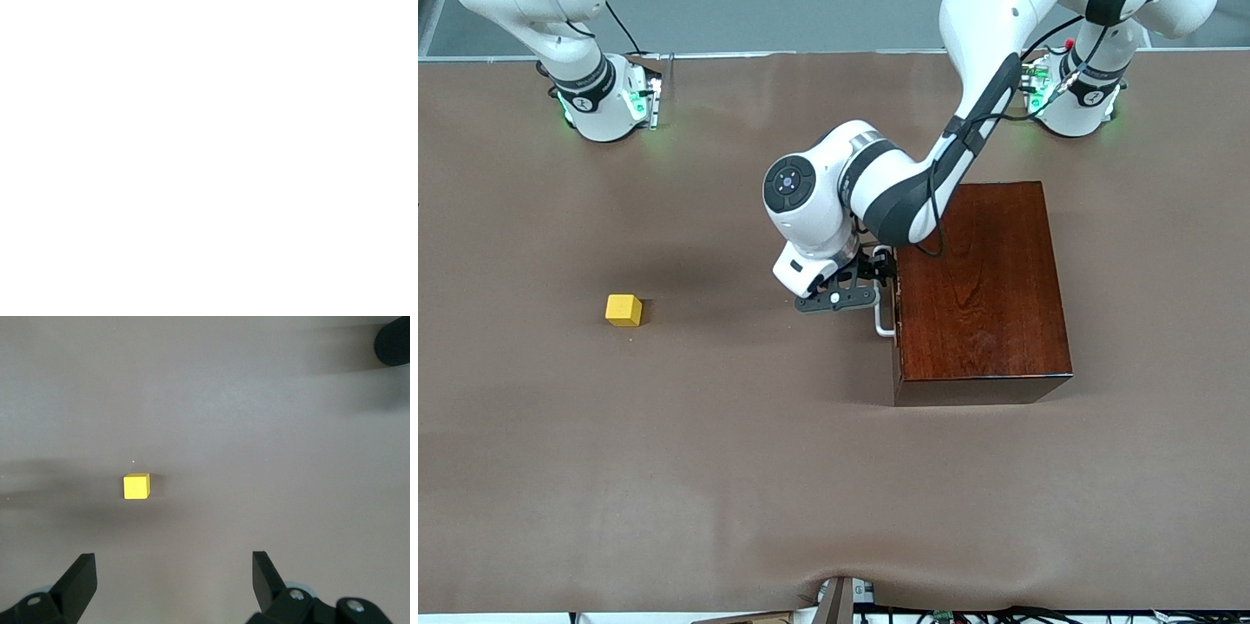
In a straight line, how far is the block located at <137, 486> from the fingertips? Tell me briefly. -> The block located at <137, 486> is 41.6 cm away.
